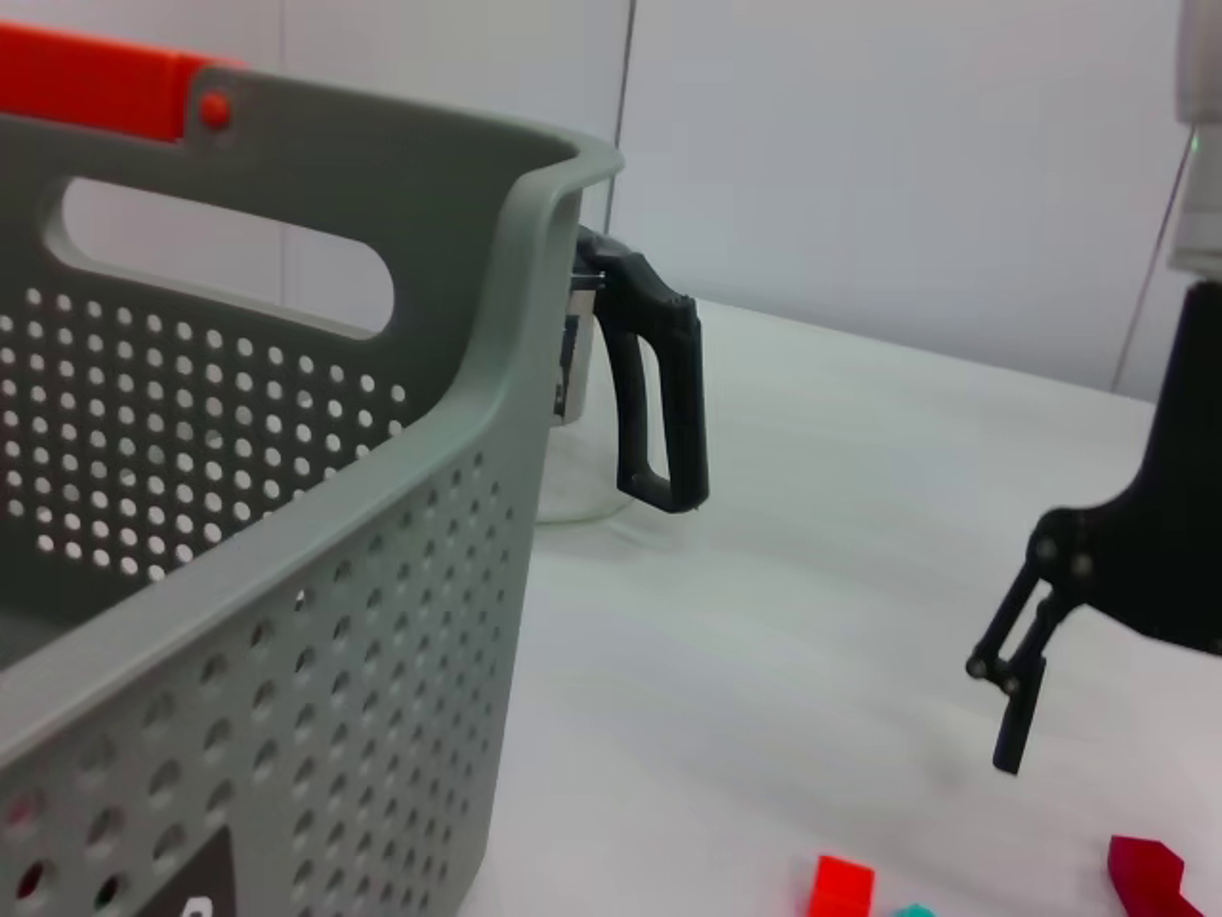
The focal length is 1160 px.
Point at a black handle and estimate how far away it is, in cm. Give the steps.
Location: (634, 304)
Endpoints: (633, 252), (676, 512)
Span in the image = √((676 − 633)² + (512 − 252)²) = 264 px
True span ≈ 10.9 cm
Depth = focal length × true span / span in the image = 1160 × 10.9 / 264 = 47.9 cm
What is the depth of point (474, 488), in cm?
22.6
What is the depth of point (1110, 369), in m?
0.81
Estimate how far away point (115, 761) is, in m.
0.14
